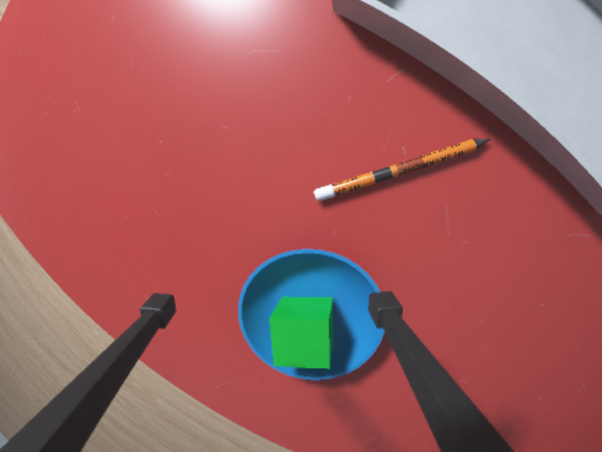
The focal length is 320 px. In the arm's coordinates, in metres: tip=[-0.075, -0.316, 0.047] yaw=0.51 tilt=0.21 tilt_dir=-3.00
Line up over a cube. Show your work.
Cube: at (303, 332)
Spot straight below the gripper: (303, 252)
Offset right in the picture ≈ 0.002 m
Offset up in the picture ≈ -0.052 m
Picture right, in the arm's axes = (cos(yaw), sin(yaw)) = (cos(0.51), sin(0.51)) = (0.873, 0.488)
Picture up, in the arm's axes = (-sin(yaw), cos(yaw)) = (-0.488, 0.873)
Move = offset right · picture right + offset up · picture up = 0.002 · (0.873, 0.488) + (-0.052) · (-0.488, 0.873) = (0.027, -0.044) m
Target = tip + move = (-0.075, -0.316) + (0.027, -0.044) = (-0.048, -0.360) m
Distance to move = √(0.027² + (-0.044)²) = 0.052 m
Already lined up (within 0.02 m)? 0.052 ≥ 0.02, so no
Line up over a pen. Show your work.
Pen: at (399, 169)
Spot straight below the gripper: (303, 252)
Offset right in the picture ≈ 0.068 m
Offset up in the picture ≈ 0.057 m
Picture right, in the arm's axes = (cos(yaw), sin(yaw)) = (cos(0.51), sin(0.51)) = (0.873, 0.488)
Picture up, in the arm's axes = (-sin(yaw), cos(yaw)) = (-0.488, 0.873)
Move = offset right · picture right + offset up · picture up = 0.068 · (0.873, 0.488) + 0.057 · (-0.488, 0.873) = (0.032, 0.083) m
Target = tip + move = (-0.075, -0.316) + (0.032, 0.083) = (-0.043, -0.233) m
Distance to move = √(0.032² + 0.083²) = 0.089 m
Already lined up (within 0.02 m)? 0.089 ≥ 0.02, so no
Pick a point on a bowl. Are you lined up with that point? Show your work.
Bowl: at (312, 282)
Spot straight below the gripper: (303, 252)
Offset right in the picture ≈ 0.004 m
Offset up in the picture ≈ -0.030 m
Picture right, in the arm's axes = (cos(yaw), sin(yaw)) = (cos(0.51), sin(0.51)) = (0.873, 0.488)
Picture up, in the arm's axes = (-sin(yaw), cos(yaw)) = (-0.488, 0.873)
Move = offset right · picture right + offset up · picture up = 0.004 · (0.873, 0.488) + (-0.030) · (-0.488, 0.873) = (0.018, -0.024) m
Target = tip + move = (-0.075, -0.316) + (0.018, -0.024) = (-0.057, -0.340) m
Distance to move = √(0.018² + (-0.024)²) = 0.030 m
Lined up (within 0.02 m)? 0.030 ≥ 0.02, so no
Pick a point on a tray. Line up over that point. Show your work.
Tray: at (516, 29)
Spot straight below the gripper: (303, 252)
Offset right in the picture ≈ 0.185 m
Offset up in the picture ≈ 0.176 m
Picture right, in the arm's axes = (cos(yaw), sin(yaw)) = (cos(0.51), sin(0.51)) = (0.873, 0.488)
Picture up, in the arm's axes = (-sin(yaw), cos(yaw)) = (-0.488, 0.873)
Move = offset right · picture right + offset up · picture up = 0.185 · (0.873, 0.488) + 0.176 · (-0.488, 0.873) = (0.076, 0.244) m
Target = tip + move = (-0.075, -0.316) + (0.076, 0.244) = (0.001, -0.072) m
Distance to move = √(0.076² + 0.244²) = 0.256 m
Already lined up (within 0.02 m)? 0.256 ≥ 0.02, so no
